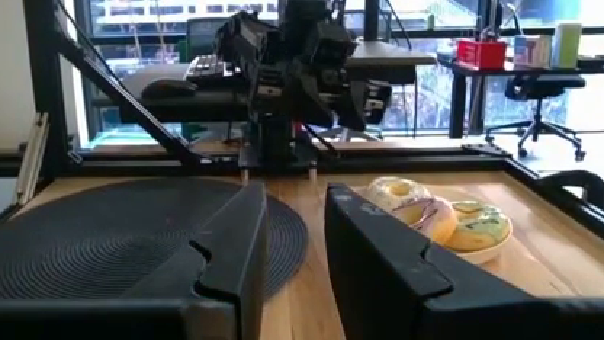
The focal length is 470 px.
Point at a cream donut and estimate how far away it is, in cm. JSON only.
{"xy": [484, 223], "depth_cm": 50.0}
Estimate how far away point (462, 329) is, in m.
0.049
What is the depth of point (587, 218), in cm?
57.0
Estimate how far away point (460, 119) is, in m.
2.998
